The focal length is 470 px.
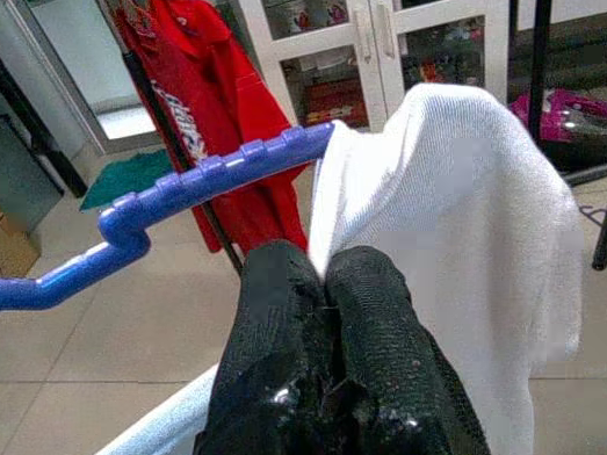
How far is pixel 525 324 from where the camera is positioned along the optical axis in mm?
160

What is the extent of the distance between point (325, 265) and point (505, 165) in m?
0.07

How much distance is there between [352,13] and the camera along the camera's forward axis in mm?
1258

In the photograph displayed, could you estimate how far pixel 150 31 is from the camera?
77.1cm

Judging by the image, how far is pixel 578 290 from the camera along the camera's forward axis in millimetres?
154

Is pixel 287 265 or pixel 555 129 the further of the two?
pixel 555 129

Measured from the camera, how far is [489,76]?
133.1 centimetres

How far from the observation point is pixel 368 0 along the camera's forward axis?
123.7cm

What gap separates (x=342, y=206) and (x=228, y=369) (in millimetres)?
51

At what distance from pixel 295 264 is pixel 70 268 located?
141 millimetres

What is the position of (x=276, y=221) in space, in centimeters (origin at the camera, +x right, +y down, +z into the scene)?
(-5.3, -1.2, 90.6)

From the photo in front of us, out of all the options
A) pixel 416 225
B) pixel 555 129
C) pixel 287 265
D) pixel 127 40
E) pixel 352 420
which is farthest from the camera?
pixel 555 129

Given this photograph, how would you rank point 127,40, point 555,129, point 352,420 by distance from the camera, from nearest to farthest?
point 352,420 → point 127,40 → point 555,129

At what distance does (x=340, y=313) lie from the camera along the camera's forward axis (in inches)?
2.92

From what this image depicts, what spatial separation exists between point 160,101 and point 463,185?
2.766 feet

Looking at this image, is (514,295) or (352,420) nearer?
(352,420)

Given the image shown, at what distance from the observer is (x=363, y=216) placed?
10.5 centimetres

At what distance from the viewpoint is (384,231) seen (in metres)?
0.12

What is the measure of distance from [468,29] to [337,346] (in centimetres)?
140.8

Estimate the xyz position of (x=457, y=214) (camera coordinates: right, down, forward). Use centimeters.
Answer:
(4.3, -0.4, 13.3)

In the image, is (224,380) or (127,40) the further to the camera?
(127,40)

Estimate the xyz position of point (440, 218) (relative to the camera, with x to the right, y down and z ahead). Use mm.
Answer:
(37, -2, 130)

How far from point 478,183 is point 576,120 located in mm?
1281
